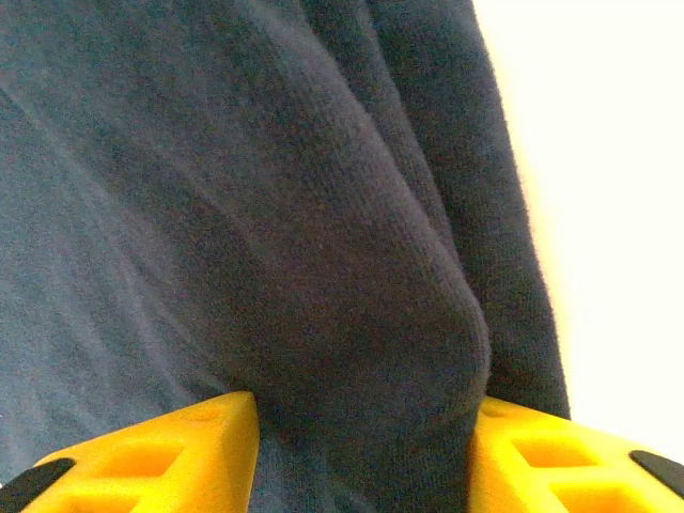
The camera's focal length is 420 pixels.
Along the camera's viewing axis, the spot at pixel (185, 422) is 7.6 cm out.
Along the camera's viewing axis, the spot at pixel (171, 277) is 8.6 cm out.
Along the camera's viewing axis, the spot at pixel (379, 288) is 7.0 cm out.
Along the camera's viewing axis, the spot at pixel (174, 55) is 6.9 cm out.
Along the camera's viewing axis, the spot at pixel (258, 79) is 6.5 cm out.
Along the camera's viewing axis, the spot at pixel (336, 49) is 7.0 cm out.
